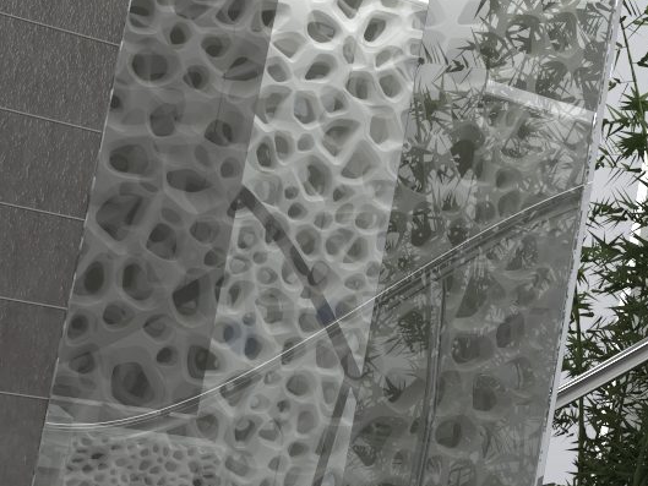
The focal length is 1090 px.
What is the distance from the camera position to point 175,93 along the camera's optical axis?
167 centimetres

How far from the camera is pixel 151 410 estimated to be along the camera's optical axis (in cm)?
166

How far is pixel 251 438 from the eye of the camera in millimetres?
1720

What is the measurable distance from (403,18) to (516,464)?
0.80 meters

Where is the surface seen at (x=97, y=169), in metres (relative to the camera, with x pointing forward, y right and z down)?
(1.62, -0.34, -0.11)

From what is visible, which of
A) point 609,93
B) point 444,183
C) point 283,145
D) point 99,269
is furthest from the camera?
point 609,93

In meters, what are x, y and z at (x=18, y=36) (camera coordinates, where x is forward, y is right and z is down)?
(1.58, -0.44, -0.30)

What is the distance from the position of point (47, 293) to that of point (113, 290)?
10 centimetres

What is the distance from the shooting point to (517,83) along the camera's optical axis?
191 cm

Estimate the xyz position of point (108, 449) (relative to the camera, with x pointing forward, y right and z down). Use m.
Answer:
(1.63, -0.32, 0.31)

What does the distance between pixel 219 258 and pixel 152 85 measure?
11.2 inches

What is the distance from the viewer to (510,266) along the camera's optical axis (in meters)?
1.91

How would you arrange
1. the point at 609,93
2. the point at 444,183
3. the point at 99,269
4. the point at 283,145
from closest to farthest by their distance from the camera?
the point at 99,269 → the point at 283,145 → the point at 444,183 → the point at 609,93

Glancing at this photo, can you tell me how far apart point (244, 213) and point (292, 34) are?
0.30m

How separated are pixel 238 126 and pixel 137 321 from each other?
34 cm

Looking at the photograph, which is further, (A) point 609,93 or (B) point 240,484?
(A) point 609,93

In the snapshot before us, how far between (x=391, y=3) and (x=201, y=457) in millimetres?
804

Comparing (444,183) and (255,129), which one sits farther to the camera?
(444,183)

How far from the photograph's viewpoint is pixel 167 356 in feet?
5.47

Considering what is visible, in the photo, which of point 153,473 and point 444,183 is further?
point 444,183

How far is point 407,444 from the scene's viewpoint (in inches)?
72.0

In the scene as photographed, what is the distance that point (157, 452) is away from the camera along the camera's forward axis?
1.66 metres

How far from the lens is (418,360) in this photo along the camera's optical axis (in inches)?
72.3
